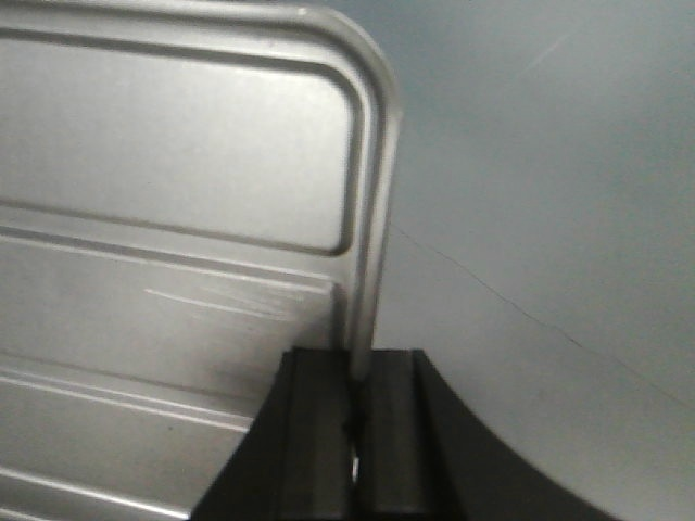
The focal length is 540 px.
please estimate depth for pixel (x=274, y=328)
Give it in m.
0.116 m
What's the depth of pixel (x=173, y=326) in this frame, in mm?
117 mm
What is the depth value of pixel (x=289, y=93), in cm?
10.5 cm
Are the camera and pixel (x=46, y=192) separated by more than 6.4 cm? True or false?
true
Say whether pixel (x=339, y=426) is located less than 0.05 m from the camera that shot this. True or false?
false
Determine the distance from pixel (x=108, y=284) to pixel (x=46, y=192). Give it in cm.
2.4 cm
